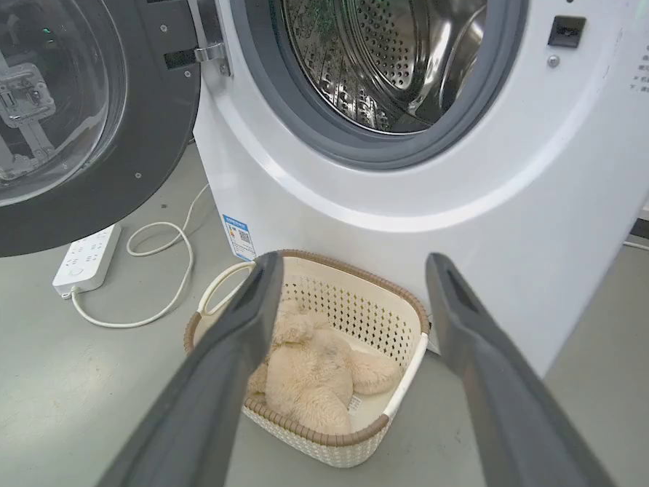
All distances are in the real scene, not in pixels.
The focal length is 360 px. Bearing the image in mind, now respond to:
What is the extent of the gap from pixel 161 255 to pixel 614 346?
0.939m

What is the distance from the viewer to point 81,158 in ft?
1.476

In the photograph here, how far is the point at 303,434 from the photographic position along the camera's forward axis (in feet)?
1.223

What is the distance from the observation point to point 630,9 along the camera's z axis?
0.216m

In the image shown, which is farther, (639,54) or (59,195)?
(59,195)

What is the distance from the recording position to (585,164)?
0.285m

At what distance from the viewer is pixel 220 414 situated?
2.76 inches

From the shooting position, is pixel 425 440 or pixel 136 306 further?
pixel 136 306

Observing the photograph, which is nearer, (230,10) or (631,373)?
(230,10)

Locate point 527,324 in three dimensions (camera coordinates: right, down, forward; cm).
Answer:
(24.5, 9.7, 41.7)

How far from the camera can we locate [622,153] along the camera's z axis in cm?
26.4

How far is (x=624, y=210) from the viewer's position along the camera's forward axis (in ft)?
0.934

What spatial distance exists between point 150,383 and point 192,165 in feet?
2.698

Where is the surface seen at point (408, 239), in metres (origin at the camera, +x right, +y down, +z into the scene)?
(0.107, -0.006, 0.454)

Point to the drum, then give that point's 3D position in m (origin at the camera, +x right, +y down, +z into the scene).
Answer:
[383,50], at (0.114, -0.379, 0.691)

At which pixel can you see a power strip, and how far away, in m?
(88, 256), 0.851 m

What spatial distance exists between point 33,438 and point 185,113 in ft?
1.792

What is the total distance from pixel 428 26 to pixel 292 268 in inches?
19.90

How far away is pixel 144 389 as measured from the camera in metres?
0.598
